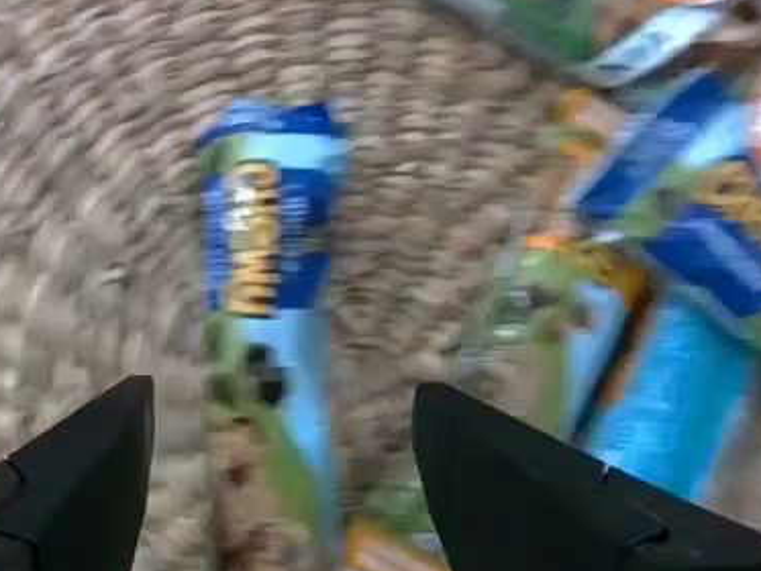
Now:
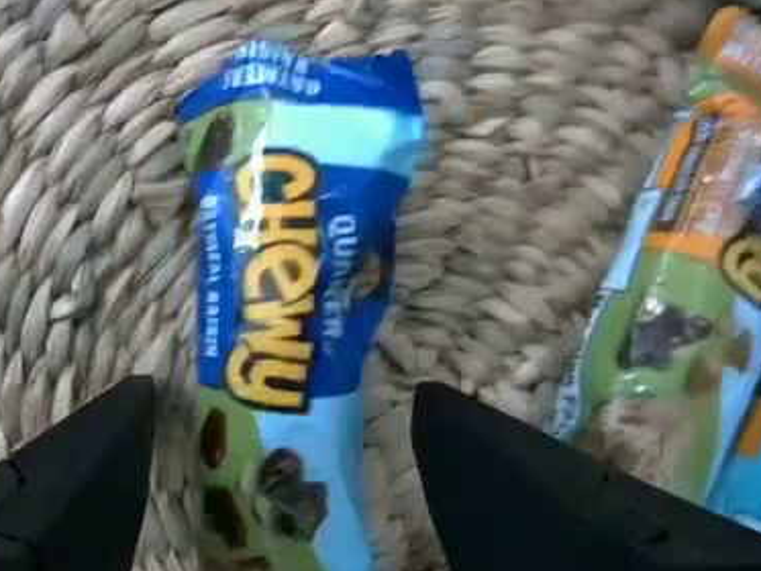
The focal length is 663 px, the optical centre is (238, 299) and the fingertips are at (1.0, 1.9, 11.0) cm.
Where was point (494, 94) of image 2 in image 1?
[414, 146]
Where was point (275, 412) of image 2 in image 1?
[256, 318]
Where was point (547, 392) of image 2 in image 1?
[457, 355]
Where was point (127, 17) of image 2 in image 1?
[164, 93]
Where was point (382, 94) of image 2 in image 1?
[319, 126]
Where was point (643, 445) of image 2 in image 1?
[512, 379]
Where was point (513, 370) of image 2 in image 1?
[432, 339]
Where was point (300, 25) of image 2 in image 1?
[277, 99]
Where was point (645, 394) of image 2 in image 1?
[511, 342]
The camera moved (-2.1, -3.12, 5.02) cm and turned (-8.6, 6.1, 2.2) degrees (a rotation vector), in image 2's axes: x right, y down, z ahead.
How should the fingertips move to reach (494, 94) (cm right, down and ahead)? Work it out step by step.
Same point in image 1: (414, 146)
Lens distortion: small
With the camera's turn undone = (414, 146) rotated by (8.6, -6.1, -2.2) degrees = (339, 36)
Disparity in x = 339 - 494 = -155 px
Pixels from centre = 339 - 238 = 101 px
Depth = (focal length · move right - pixels from centre · move ahead) / disparity = (663 · (-2.1) - 101 · 5.02) / (-155) = (-1392.3 - 507.02) / (-155) = -1899.32 / (-155) = 12.3 cm
Right of the camera = (x - centre x) · depth / focal length = (494 - 238) · 12.3 / 663 = 4.7 cm
Down from the camera = (y - centre y) · depth / focal length = (94 - 299) · 12.3 / 663 = -3.8 cm
Offset = (right, down, depth) - fingertips = (4.7, -3.8, 12.3) - (1.0, 1.9, 11.0) = (3.7, -5.7, 1.3) cm
Would the fingertips close on that exact spot? no
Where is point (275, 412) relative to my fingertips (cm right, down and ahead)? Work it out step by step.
Same point in image 1: (256, 318)
Lens distortion: small
With the camera's turn undone = (256, 318) rotated by (8.6, -6.1, -2.2) degrees = (184, 219)
Disparity in y = 219 - 412 = -193 px
Pixels from centre = 219 - 299 = -80 px
Depth = (focal length · move down - pixels from centre · move ahead) / disparity = (663 · (-3.12) - (-80) · 5.02) / (-193) = (-2068.56 - (-401.6)) / (-193) = -1666.96 / (-193) = 8.6 cm
Right of the camera = (x - centre x) · depth / focal length = (275 - 238) · 8.6 / 663 = 0.5 cm
Down from the camera = (y - centre y) · depth / focal length = (412 - 299) · 8.6 / 663 = 1.5 cm
Offset = (right, down, depth) - fingertips = (0.5, 1.5, 8.6) - (1.0, 1.9, 11.0) = (-0.5, -0.4, -2.4) cm
Would the fingertips close on that exact spot? maybe
